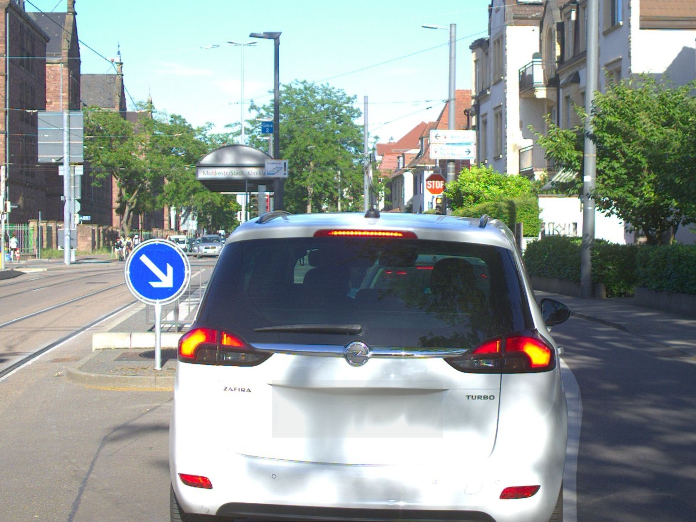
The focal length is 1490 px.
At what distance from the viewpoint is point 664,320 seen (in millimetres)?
26264

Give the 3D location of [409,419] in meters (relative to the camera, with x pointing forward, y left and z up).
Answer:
(6.36, -0.26, -0.67)

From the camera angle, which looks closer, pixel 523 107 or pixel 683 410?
pixel 683 410

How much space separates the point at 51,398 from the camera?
14.0m

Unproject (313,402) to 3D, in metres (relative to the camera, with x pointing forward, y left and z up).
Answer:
(6.39, 0.15, -0.60)

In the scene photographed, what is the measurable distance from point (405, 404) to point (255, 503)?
747 millimetres

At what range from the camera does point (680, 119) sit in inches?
1377

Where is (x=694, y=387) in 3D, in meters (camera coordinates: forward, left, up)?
(15.63, -3.63, -1.32)

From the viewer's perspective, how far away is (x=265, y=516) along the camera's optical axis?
624 cm

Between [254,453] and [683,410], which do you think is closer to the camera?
[254,453]

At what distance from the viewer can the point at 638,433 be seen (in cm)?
1207

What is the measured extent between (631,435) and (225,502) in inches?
249

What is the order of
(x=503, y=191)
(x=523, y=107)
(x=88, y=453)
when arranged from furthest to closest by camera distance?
(x=523, y=107)
(x=503, y=191)
(x=88, y=453)

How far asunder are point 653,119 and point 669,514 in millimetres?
26318

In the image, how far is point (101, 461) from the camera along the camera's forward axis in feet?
32.8

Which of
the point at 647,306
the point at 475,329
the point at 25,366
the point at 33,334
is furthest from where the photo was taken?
the point at 647,306

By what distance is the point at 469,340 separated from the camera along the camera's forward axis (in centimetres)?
627

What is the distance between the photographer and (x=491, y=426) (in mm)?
6270

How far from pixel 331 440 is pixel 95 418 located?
21.0 feet

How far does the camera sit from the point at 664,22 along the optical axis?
162 ft

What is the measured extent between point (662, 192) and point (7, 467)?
2623 cm

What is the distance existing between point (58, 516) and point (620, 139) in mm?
27739

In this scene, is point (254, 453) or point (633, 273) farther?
point (633, 273)
